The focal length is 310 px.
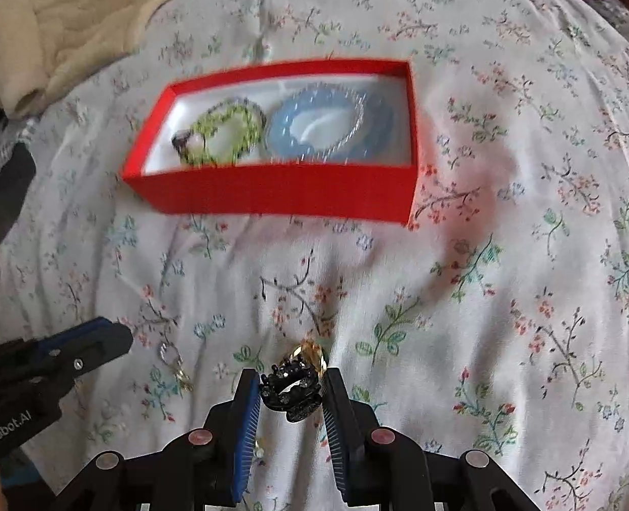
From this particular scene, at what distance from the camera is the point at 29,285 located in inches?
10.29

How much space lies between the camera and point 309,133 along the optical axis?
18.1 centimetres

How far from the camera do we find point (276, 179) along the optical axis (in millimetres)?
161

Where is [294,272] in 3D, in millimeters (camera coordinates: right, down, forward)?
(-12, 10, 184)

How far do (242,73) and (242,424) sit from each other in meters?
0.21

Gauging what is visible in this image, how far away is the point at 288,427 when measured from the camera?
0.509 ft

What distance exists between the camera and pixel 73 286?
22.7 centimetres

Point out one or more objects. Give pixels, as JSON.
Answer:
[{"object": "black ring", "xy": [291, 391]}]

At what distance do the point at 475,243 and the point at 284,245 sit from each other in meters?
0.11

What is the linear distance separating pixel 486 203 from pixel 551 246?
5.0 centimetres

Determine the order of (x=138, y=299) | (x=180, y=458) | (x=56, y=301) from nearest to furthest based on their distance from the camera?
(x=180, y=458) → (x=138, y=299) → (x=56, y=301)

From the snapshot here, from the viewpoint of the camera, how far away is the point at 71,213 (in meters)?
0.27

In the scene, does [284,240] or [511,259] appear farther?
[284,240]

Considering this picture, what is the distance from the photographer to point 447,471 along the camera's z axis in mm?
61

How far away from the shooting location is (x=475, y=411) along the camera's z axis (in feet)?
0.45

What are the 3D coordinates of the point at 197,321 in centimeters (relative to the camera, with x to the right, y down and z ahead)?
(-7.6, 4.1, 18.9)

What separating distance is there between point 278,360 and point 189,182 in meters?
0.12
